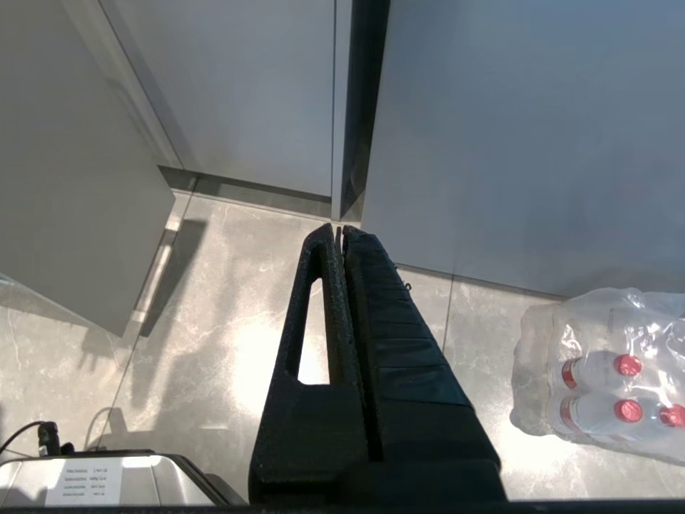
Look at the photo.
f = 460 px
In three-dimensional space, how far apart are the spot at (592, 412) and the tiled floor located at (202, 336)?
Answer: 0.652 metres
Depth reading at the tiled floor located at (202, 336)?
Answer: 0.842 metres
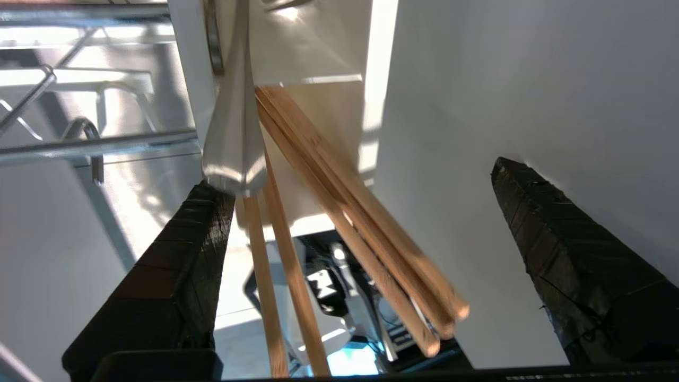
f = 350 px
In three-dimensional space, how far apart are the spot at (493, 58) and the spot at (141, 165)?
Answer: 0.743 metres
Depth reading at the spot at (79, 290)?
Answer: 0.554 metres
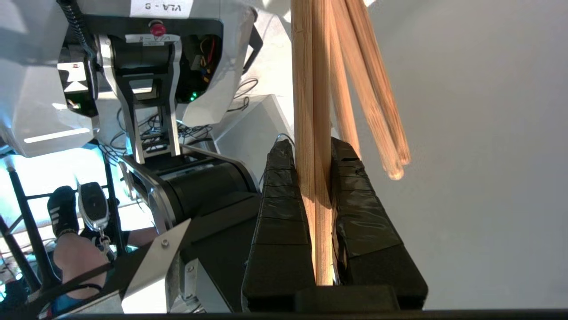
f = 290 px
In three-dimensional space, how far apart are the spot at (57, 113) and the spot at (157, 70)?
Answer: 0.225 metres
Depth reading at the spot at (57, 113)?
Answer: 0.610 metres
